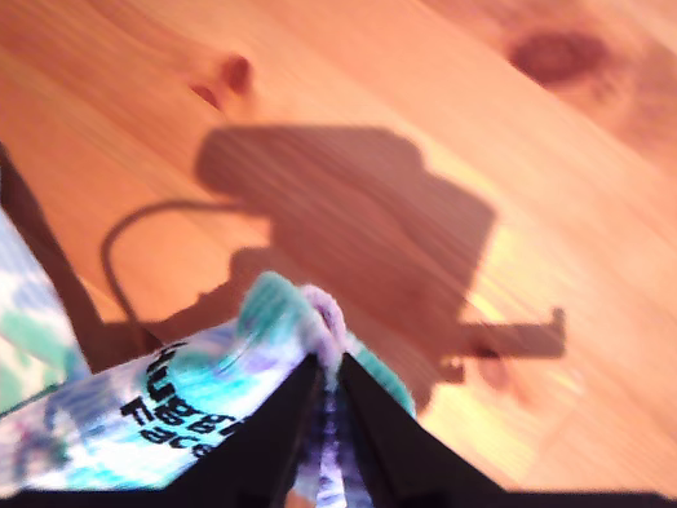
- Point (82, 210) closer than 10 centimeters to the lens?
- No
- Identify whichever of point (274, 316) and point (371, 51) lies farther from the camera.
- Point (371, 51)
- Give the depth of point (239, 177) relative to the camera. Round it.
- Approx. 25 centimeters
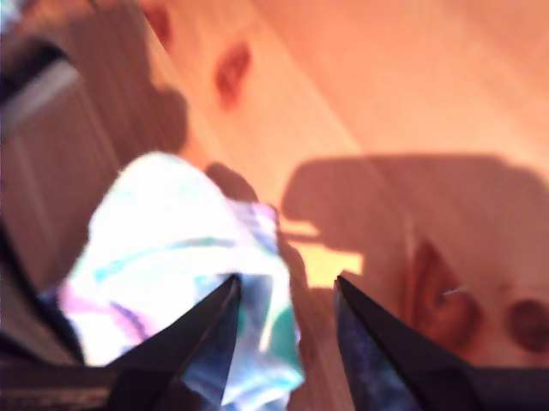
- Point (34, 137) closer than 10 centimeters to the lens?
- No
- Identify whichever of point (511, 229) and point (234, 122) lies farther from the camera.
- Point (234, 122)
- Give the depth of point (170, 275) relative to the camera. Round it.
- Approx. 13 centimeters
